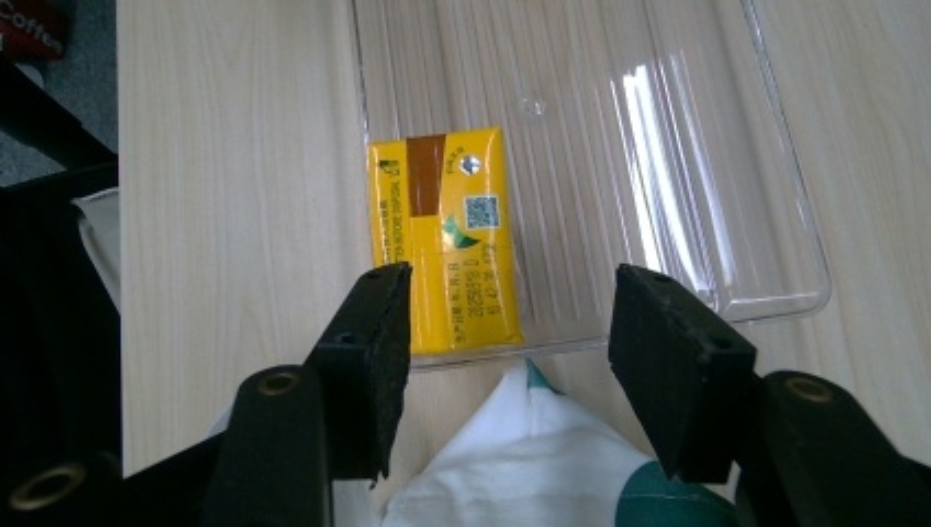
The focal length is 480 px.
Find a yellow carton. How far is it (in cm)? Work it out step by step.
Pixel: (438, 176)
Edges: (432, 136), (453, 351)
Span in the image = √((453 - 432)² + (351 - 136)²) = 216 px
Actual span ≈ 6.2 cm
Distance = focal length · actual span / span in the image = 480 · 6.2 / 216 = 13.8 cm
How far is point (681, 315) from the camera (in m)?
0.077
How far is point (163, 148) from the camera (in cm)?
26.8
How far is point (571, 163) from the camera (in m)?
0.254
